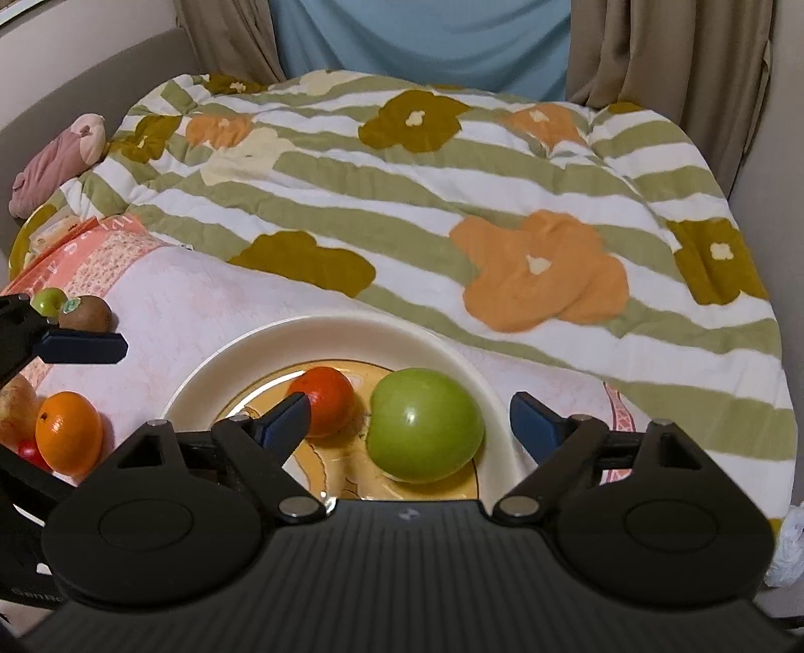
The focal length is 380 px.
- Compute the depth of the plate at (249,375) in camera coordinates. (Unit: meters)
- 0.214 m
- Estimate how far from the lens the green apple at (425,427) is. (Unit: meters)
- 0.150 m
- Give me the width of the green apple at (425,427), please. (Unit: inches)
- 2.0 in
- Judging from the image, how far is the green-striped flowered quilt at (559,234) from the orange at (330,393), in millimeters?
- 483 mm
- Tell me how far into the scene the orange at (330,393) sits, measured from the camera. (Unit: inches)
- 7.1 in
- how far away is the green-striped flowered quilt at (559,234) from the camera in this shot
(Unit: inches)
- 21.4 in
